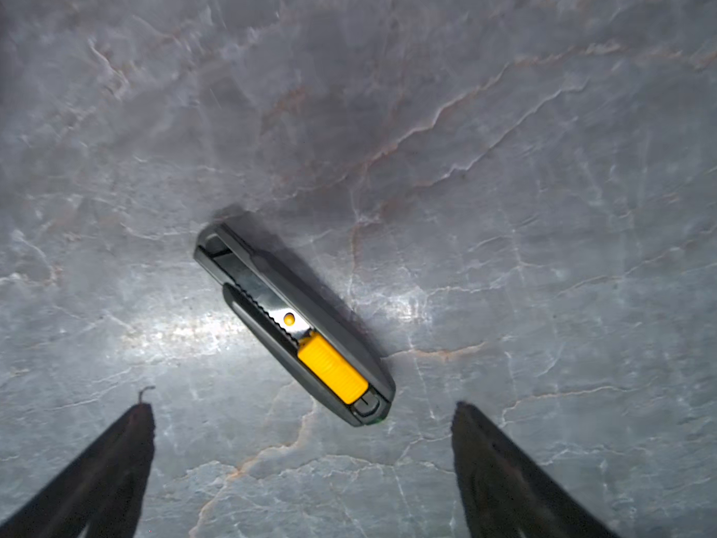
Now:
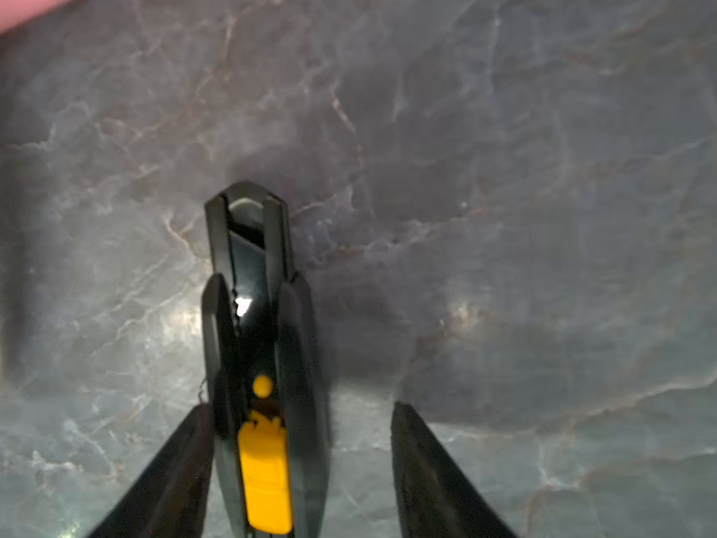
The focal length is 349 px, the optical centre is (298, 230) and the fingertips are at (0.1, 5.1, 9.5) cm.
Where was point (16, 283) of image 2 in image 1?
out of view
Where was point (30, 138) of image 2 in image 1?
out of view
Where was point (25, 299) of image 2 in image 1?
out of view
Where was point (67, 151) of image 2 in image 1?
out of view
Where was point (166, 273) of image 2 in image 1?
[92, 85]
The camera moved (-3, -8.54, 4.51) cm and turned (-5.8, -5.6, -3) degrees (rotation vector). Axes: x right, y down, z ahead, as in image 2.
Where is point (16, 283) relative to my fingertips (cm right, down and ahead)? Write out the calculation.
Match in image 1: out of view, so can't triangulate
Depth ≈ 10.8 cm
Right of the camera ≈ -8.8 cm
Down from the camera ≈ 1.5 cm
Offset = (right, down, depth) − fingertips = (-8.8, 1.5, 10.8) − (0.1, 5.1, 9.5) = (-8.9, -3.6, 1.3) cm
Would the fingertips close on that exact spot? no
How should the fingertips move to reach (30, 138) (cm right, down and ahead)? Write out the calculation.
Match in image 1: out of view, so can't triangulate
Depth ≈ 9.3 cm
Right of the camera ≈ -7.2 cm
Down from the camera ≈ -2.3 cm
Offset = (right, down, depth) − fingertips = (-7.2, -2.3, 9.3) − (0.1, 5.1, 9.5) = (-7.3, -7.4, -0.2) cm
Would the fingertips close on that exact spot? no
